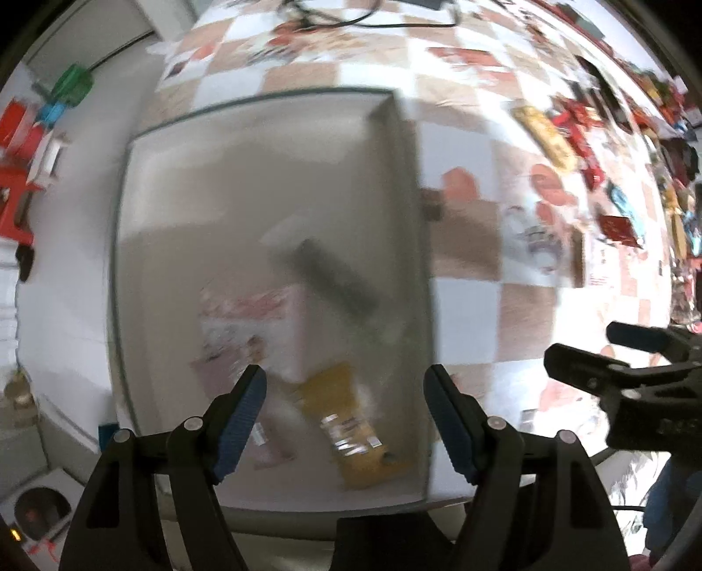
From where this photo was taken, how far away is the point at (300,303)?
17.5 centimeters.
From where this photo was taken, how far away is the point at (423,251)?
17.0 centimeters.
From where this photo was taken, how far away is the point at (313,86)?
17.4 centimeters.
From where this photo was taken, how far away is the point at (222,230)?
17.2 centimeters.
From where this photo was taken, how far away is the point at (546,389)?
18.6 centimeters.
